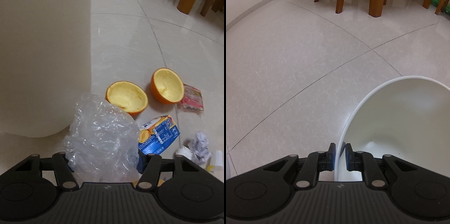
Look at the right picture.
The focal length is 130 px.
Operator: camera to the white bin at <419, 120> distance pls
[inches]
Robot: 7.8 inches
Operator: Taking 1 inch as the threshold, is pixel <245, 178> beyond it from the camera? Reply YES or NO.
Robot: YES
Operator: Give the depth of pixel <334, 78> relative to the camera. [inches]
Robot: 17.7 inches
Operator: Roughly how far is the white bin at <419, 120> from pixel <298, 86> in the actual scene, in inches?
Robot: 15.6 inches
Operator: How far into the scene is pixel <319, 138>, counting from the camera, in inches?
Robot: 15.0 inches
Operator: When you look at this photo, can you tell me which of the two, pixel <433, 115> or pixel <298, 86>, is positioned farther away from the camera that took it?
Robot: Pixel <298, 86>
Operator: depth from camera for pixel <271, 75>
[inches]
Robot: 18.8 inches
